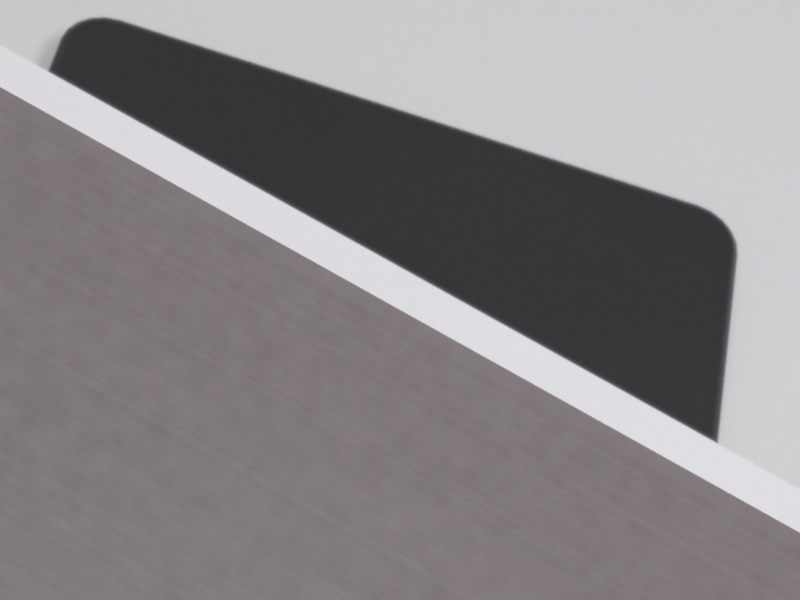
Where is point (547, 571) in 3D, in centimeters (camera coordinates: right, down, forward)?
(1.9, 3.4, 27.5)

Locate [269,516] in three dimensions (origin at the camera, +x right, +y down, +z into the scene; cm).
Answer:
(-1.8, 2.9, 29.4)

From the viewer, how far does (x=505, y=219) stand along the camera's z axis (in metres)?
0.482

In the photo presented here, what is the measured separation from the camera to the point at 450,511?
0.275 metres

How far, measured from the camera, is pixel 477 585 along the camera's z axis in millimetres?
284

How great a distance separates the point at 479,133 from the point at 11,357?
228 millimetres

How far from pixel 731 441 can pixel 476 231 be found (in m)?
0.071

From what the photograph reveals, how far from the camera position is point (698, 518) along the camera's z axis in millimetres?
255

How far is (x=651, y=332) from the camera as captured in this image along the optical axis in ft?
1.555

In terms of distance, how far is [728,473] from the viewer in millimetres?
251

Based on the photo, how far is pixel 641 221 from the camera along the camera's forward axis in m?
0.492

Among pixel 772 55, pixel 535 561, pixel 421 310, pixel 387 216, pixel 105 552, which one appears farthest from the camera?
pixel 772 55

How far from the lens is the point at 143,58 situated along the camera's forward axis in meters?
0.481

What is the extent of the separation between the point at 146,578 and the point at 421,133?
19.2 centimetres

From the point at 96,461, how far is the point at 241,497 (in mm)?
23

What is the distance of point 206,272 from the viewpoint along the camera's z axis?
264 millimetres

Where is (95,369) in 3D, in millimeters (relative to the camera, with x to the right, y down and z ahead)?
(-40, 9, 288)

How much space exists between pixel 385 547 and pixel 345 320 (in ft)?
0.137

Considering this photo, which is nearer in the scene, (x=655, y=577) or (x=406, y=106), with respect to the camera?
(x=655, y=577)

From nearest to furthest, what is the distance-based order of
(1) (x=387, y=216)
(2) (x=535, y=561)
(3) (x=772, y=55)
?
(2) (x=535, y=561), (1) (x=387, y=216), (3) (x=772, y=55)

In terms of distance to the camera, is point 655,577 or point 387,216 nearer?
point 655,577

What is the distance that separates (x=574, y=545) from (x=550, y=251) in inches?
8.46
